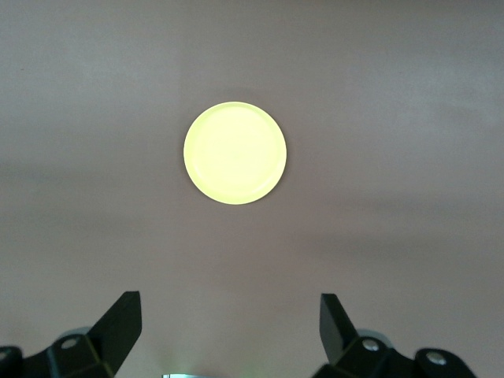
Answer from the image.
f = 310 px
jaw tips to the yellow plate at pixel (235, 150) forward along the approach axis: 0.409 metres
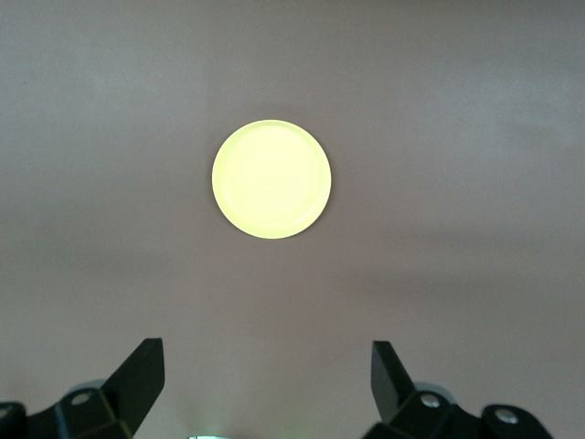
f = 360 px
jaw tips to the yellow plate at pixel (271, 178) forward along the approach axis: 0.410 metres
